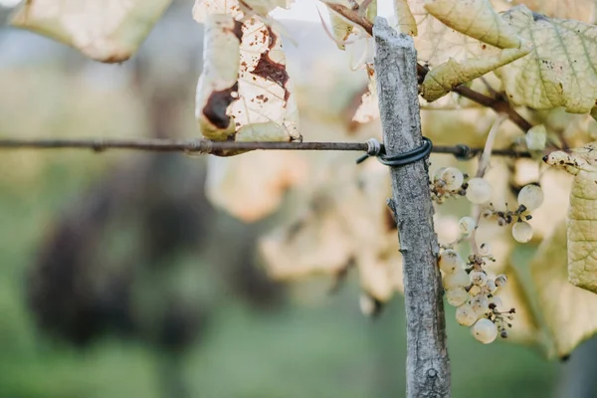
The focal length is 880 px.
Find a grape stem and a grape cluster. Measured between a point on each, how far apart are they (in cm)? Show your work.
Grape stem: pixel (490, 145), depth ≈ 50.3 cm
Grape cluster: pixel (473, 272), depth ≈ 46.4 cm
Offset in the image plane ≈ 7.1 cm
Depth offset = 50.3 − 46.4 = 3.9 cm
Distance = √(offset in the image plane² + depth offset²) = √(7.1² + 3.9²) = 8.1 cm
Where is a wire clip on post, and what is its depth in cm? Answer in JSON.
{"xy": [396, 158], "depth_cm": 44.3}
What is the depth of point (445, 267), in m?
0.45
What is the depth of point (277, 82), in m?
0.44
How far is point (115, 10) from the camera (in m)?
0.44
